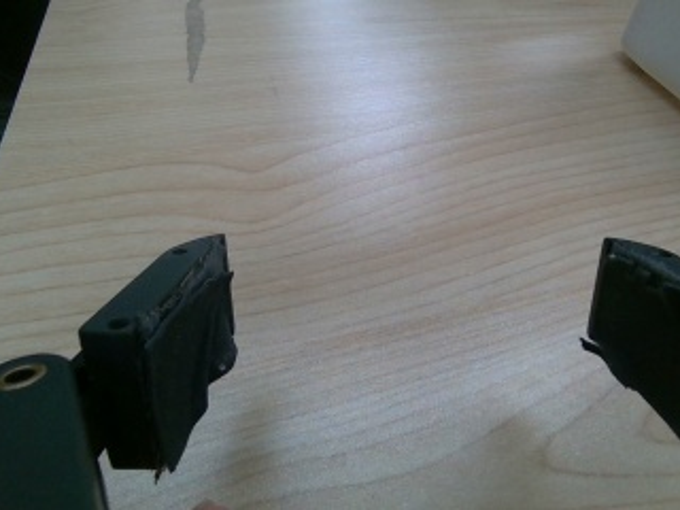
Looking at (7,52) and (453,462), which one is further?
(7,52)

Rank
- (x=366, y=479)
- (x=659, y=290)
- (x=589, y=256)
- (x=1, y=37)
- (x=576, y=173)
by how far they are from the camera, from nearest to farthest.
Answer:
(x=659, y=290) → (x=366, y=479) → (x=589, y=256) → (x=576, y=173) → (x=1, y=37)

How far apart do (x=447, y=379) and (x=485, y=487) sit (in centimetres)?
2.6

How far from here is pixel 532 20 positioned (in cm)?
24.5

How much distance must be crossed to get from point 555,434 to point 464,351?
29 mm

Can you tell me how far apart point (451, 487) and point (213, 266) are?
69 mm

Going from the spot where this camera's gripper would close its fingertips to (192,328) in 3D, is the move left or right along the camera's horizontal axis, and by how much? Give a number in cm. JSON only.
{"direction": "left", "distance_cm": 4.1}

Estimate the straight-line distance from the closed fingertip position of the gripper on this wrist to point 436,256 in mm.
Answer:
33

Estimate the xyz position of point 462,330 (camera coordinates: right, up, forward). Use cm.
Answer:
(3.3, -2.1, 12.4)

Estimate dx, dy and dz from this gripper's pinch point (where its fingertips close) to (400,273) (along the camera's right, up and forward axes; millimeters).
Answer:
(2, -3, 26)

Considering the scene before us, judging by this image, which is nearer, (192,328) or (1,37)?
(192,328)

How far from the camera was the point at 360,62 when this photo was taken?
0.212 m

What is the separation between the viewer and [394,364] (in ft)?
0.387

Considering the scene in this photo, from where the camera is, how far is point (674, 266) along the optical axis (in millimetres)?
71

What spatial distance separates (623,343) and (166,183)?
0.141 m

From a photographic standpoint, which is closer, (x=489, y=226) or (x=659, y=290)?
(x=659, y=290)

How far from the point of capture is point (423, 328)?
0.409 feet

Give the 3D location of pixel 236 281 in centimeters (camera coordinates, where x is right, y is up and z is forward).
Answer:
(-2.9, -0.8, 13.4)

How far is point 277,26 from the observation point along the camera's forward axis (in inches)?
9.19

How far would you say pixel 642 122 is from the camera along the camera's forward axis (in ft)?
0.615

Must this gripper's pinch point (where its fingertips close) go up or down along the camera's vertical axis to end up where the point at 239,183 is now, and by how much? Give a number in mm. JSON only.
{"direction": "up", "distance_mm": 26}

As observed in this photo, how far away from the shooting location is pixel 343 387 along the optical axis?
114 millimetres

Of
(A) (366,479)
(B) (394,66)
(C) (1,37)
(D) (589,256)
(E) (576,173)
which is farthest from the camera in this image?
(C) (1,37)

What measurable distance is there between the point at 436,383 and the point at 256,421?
0.045 metres

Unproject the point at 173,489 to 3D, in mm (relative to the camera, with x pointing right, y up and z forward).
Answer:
(-35, -50, 100)

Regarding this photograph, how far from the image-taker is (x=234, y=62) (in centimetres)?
21.0

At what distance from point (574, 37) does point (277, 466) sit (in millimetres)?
250
